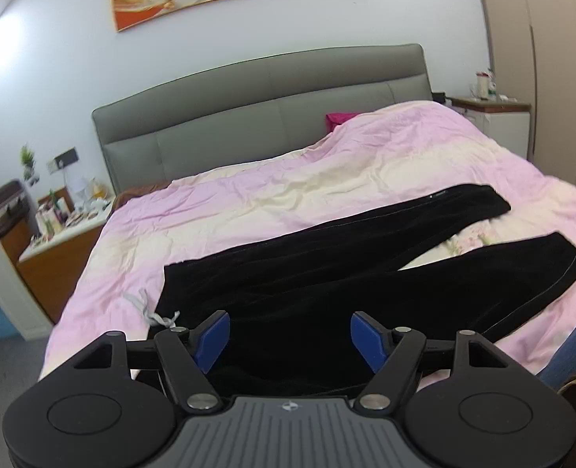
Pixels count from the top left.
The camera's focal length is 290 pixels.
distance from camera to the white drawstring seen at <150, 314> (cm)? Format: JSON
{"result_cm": 48.3}
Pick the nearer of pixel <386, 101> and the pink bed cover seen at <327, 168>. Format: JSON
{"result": "pink bed cover seen at <327, 168>"}
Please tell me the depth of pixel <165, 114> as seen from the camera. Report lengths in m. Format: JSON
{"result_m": 1.182}
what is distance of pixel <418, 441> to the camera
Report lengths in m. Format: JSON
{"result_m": 0.043}
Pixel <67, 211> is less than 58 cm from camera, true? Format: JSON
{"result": false}
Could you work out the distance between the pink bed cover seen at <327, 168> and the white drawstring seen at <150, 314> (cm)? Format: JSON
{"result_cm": 64.9}
